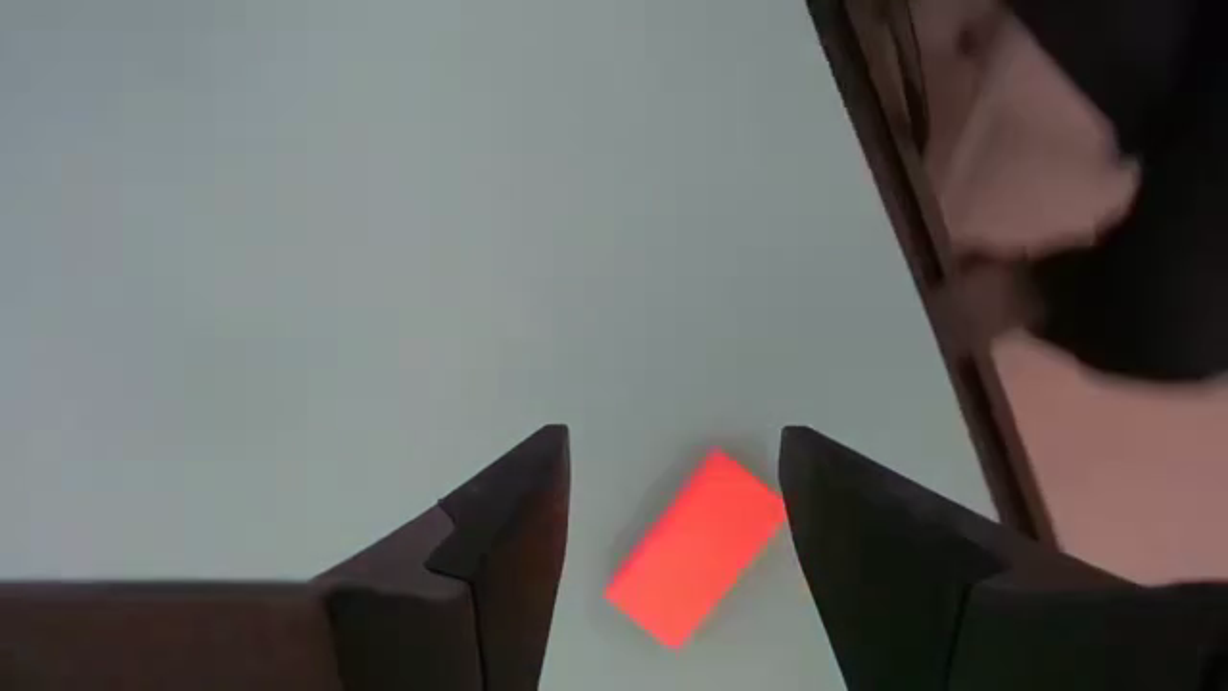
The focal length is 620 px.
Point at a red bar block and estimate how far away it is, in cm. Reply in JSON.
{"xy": [705, 540], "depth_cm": 23.0}
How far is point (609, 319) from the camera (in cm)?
23.5
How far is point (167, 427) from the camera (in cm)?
24.1
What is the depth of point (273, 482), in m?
0.237
